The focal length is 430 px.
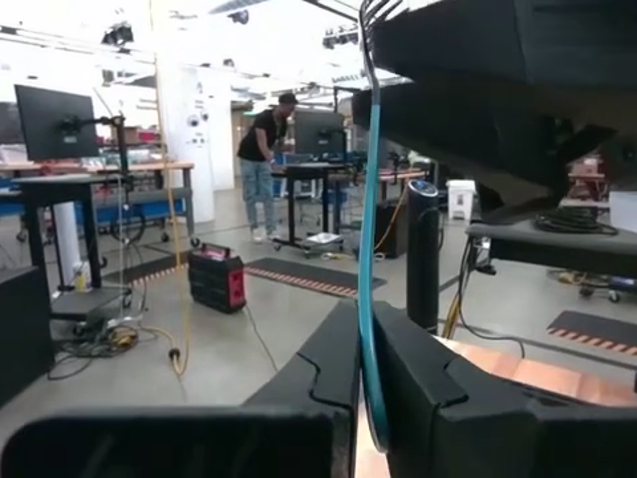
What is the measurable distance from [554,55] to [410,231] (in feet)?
5.78

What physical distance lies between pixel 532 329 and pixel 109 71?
5358 millimetres

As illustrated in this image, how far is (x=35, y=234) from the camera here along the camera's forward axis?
8.593 ft

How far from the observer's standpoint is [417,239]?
5.944ft

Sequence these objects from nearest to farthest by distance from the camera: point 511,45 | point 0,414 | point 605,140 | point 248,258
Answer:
1. point 511,45
2. point 605,140
3. point 0,414
4. point 248,258

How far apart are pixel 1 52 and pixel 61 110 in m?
2.85

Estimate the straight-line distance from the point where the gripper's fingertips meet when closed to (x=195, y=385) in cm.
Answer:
224.9

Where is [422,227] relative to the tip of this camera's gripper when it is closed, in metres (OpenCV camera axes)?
(0.422, -0.067, 1.675)

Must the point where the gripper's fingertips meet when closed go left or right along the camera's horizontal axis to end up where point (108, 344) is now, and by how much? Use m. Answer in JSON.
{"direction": "left", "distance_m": 1.261}

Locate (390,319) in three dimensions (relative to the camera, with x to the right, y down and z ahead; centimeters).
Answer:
(1.5, 1.7, 9.1)

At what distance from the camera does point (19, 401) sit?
1979 millimetres

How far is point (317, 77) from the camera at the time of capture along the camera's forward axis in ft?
18.17

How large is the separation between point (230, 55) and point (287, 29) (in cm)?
78.7

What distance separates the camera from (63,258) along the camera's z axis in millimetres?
3168

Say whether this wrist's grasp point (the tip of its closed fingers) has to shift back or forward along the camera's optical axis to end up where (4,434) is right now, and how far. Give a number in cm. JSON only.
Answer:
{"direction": "forward", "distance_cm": 164.9}

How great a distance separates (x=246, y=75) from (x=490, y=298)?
4.15 metres

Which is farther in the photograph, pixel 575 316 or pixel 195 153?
pixel 195 153

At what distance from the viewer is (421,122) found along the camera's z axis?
148 millimetres

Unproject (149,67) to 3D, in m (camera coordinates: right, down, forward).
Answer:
(-2.139, -2.173, 5.453)

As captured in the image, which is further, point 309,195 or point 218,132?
point 218,132

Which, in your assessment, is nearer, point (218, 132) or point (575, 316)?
point (575, 316)

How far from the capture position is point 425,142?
147mm

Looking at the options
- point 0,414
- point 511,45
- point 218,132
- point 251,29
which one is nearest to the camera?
point 511,45

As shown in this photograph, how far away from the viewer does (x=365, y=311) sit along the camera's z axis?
0.09m

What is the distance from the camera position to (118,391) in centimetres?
209.2

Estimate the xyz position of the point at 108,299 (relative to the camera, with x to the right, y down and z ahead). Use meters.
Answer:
(-1.435, 0.413, 2.936)

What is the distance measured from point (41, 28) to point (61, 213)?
2.95 meters
